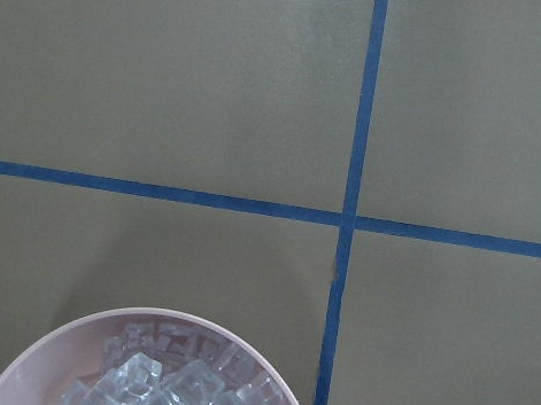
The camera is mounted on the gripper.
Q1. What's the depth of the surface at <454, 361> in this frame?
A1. I'd estimate 0.377 meters.

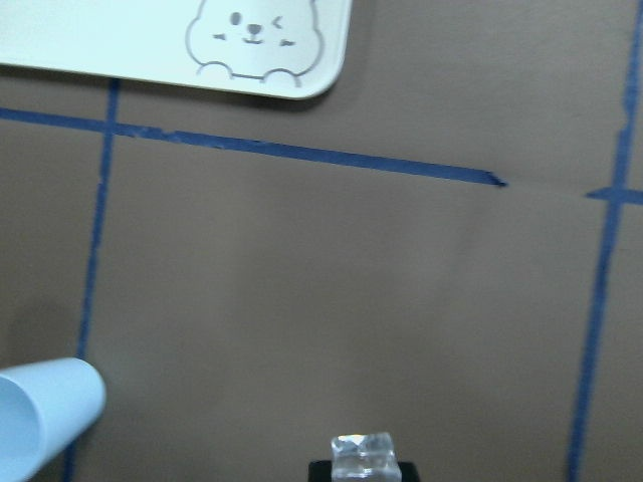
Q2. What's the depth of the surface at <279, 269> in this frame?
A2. I'd estimate 0.369 meters.

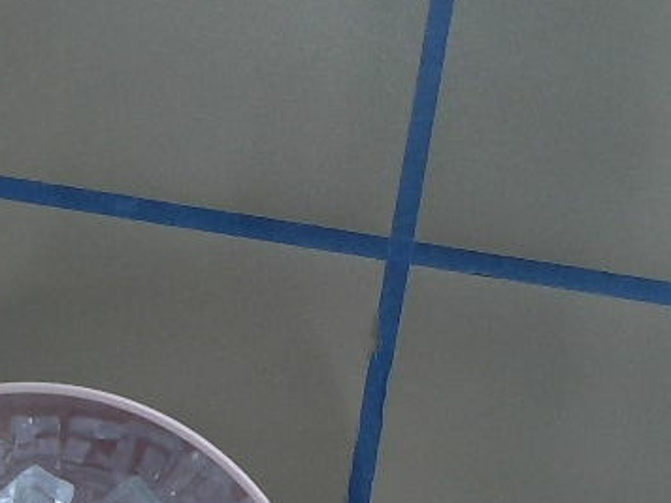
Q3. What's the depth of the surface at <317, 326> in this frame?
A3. I'd estimate 0.372 meters.

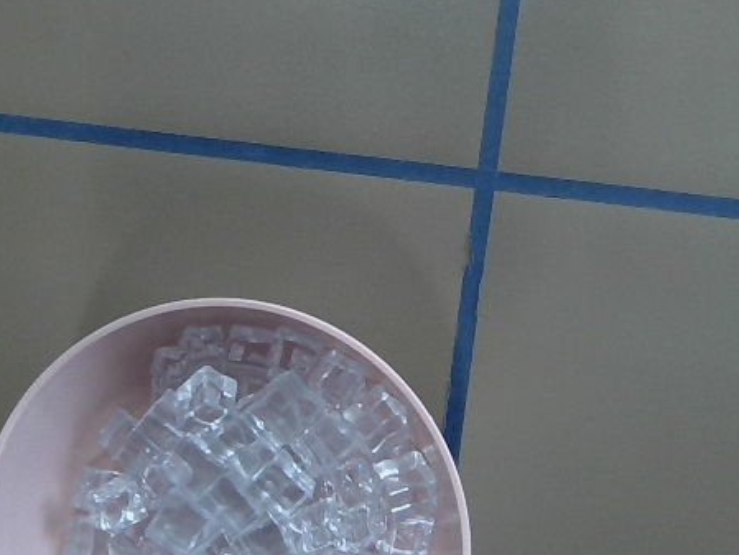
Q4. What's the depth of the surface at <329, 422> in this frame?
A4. I'd estimate 0.343 meters.

